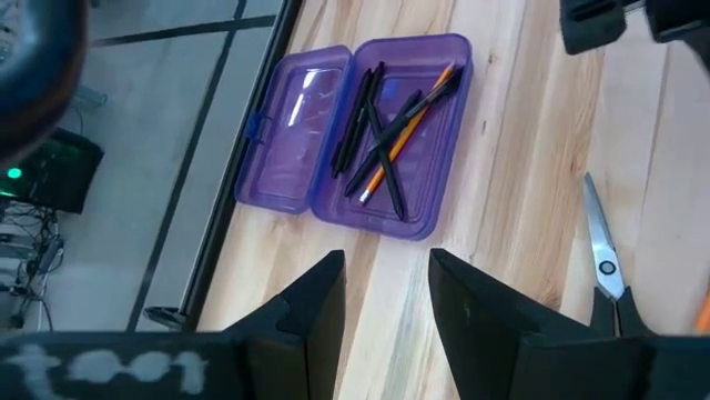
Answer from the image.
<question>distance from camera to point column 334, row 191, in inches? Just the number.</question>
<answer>16.4</answer>
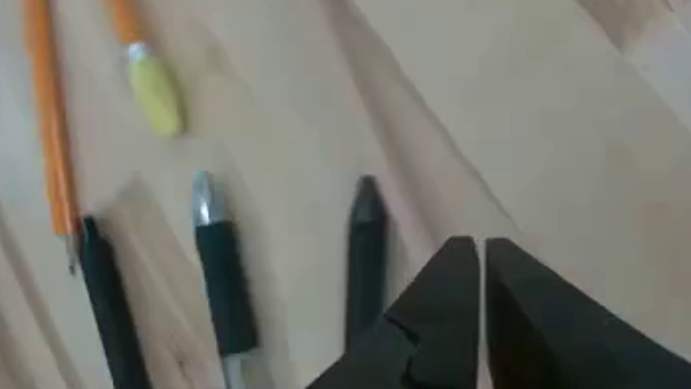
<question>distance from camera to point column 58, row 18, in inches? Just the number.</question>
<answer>9.3</answer>
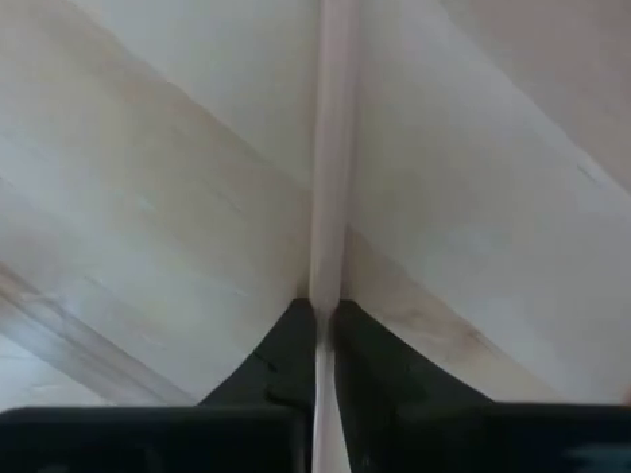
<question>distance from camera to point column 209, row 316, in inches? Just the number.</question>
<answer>4.2</answer>
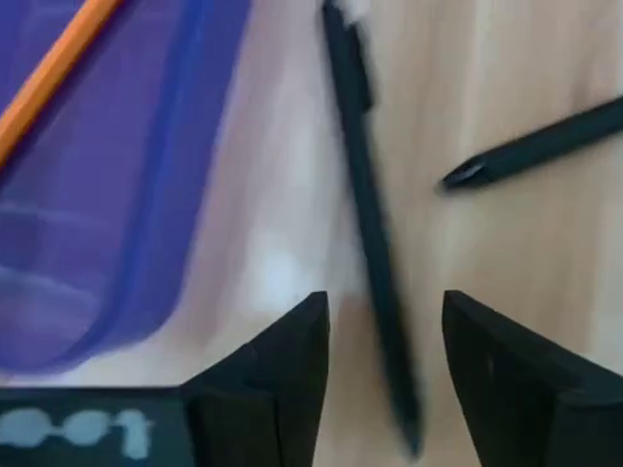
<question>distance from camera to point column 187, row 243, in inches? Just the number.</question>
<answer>5.3</answer>
